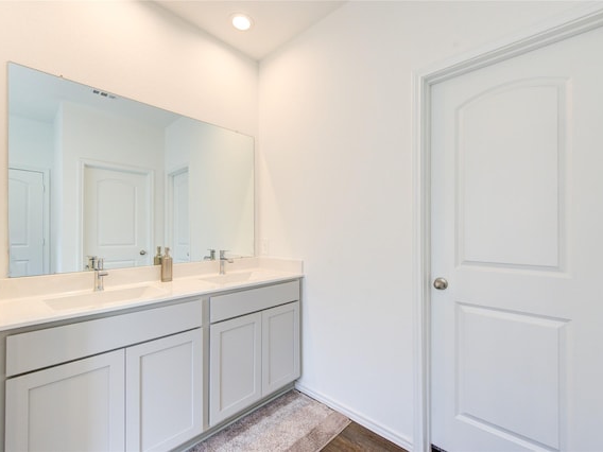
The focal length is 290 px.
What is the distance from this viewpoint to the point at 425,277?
1.55m

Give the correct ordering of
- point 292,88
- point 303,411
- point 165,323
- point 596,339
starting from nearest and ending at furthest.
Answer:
point 596,339 < point 165,323 < point 303,411 < point 292,88

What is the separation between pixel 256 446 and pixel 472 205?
5.74 feet

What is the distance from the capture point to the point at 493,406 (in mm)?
1368

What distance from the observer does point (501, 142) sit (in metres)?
1.34

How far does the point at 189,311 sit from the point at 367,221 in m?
1.15

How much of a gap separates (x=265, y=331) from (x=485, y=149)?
1.67 m

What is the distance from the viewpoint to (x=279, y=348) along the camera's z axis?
202 cm

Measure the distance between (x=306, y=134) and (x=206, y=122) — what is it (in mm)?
777

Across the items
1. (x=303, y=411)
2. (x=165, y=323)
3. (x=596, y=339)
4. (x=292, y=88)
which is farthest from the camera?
(x=292, y=88)

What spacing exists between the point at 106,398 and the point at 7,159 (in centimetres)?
124

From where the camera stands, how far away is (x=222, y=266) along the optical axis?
2.26 meters

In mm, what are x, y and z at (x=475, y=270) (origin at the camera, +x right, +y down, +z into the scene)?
(878, 222, 1427)

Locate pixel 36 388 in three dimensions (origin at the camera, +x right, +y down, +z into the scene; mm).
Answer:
(-1023, 631, 1143)

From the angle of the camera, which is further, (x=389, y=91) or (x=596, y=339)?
(x=389, y=91)

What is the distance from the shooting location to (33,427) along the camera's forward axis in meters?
1.14

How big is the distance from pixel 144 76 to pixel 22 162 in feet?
2.85

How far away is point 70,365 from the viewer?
3.97 feet

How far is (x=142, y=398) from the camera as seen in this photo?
1395 millimetres

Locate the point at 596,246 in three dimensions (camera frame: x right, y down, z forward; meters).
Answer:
(1.18, 0.08, 1.12)

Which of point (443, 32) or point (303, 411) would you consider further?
point (303, 411)

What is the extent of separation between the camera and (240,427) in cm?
177

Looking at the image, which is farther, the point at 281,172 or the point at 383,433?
the point at 281,172
